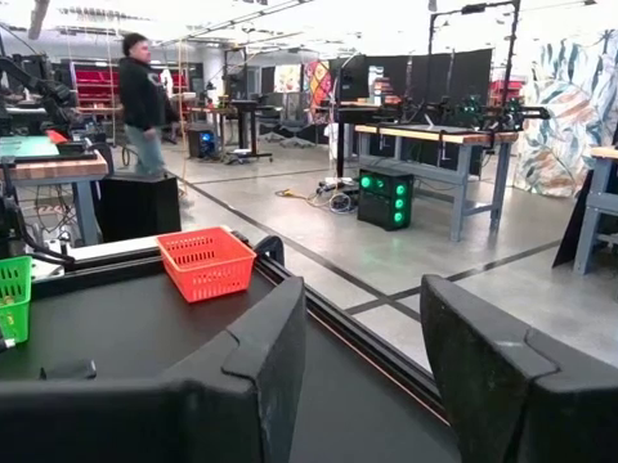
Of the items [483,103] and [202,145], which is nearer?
[483,103]

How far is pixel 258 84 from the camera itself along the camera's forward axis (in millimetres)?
5373

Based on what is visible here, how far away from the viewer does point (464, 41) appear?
362.6 centimetres

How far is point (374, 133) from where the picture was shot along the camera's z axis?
3.535 meters

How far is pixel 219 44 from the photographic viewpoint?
501.9 cm

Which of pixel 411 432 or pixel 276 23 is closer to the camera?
pixel 411 432

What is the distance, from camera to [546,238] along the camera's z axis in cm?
322.2

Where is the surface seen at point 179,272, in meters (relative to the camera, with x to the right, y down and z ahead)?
(-0.171, 0.053, 0.557)

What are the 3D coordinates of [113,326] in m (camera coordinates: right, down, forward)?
(-0.243, 0.118, 0.525)

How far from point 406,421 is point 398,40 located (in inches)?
192.34

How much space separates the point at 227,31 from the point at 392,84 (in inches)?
97.70

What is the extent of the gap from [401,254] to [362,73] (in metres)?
1.732

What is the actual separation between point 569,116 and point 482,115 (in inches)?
48.11

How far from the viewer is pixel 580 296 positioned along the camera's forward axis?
2310 millimetres

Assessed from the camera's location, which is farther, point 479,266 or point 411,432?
point 479,266

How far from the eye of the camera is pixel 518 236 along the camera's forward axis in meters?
3.260

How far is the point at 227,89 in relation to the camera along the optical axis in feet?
16.828

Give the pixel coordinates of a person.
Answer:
(143, 95)
